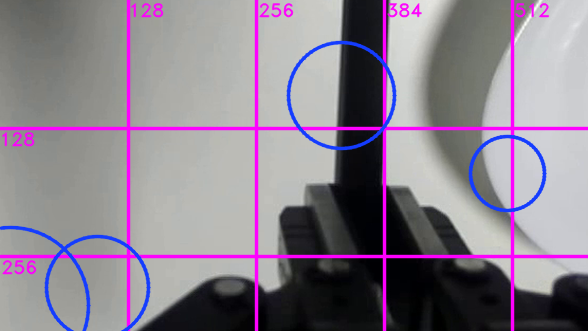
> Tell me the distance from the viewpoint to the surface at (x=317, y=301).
4.5 inches
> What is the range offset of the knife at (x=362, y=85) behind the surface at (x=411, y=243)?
1.0 inches
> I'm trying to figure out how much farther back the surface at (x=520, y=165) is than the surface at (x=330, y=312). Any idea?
9.3 inches
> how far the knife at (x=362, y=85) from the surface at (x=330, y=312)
2.7 inches
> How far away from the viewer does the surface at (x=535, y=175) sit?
14.0 inches
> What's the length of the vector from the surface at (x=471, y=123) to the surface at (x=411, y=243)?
8.8 inches
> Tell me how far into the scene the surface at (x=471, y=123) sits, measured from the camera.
13.9 inches
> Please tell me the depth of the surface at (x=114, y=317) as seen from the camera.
14.5 inches
